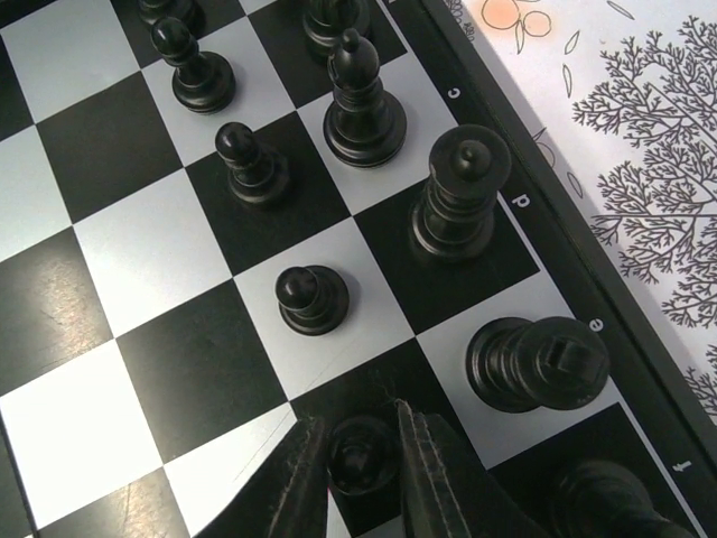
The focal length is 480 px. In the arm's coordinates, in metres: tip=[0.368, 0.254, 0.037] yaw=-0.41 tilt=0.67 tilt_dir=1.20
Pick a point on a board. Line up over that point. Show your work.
Board: pixel (104, 378)
Spot straight below the gripper: (372, 444)
Gap right in the image ≈ -0.062 m
Gap up in the image ≈ 0.013 m
Image right, in the arm's axes = (cos(yaw), sin(yaw)) = (cos(-0.41), sin(-0.41)) = (0.917, -0.399)
Image up, in the arm's axes = (-sin(yaw), cos(yaw)) = (0.399, 0.917)
Move = gap right × image right + gap up × image up = -0.062 × (0.917, -0.399) + 0.013 × (0.399, 0.917) = (-0.052, 0.037) m
Goal = tip + move = (0.368, 0.254) + (-0.052, 0.037) = (0.316, 0.291) m
Distance to move = √((-0.052)² + 0.037²) = 0.064 m
Already lined up (within 0.02 m)? 0.064 ≥ 0.02, so no
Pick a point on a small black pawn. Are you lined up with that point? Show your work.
Small black pawn: pixel (260, 179)
Spot straight below the gripper: (372, 444)
Gap right in the image ≈ -0.024 m
Gap up in the image ≈ 0.056 m
Image right, in the arm's axes = (cos(yaw), sin(yaw)) = (cos(-0.41), sin(-0.41)) = (0.917, -0.399)
Image up, in the arm's axes = (-sin(yaw), cos(yaw)) = (0.399, 0.917)
Move = gap right × image right + gap up × image up = -0.024 × (0.917, -0.399) + 0.056 × (0.399, 0.917) = (0.000, 0.061) m
Goal = tip + move = (0.368, 0.254) + (0.000, 0.061) = (0.368, 0.315) m
Distance to move = √(0.000² + 0.061²) = 0.061 m
Lined up (within 0.02 m)? 0.061 ≥ 0.02, so no
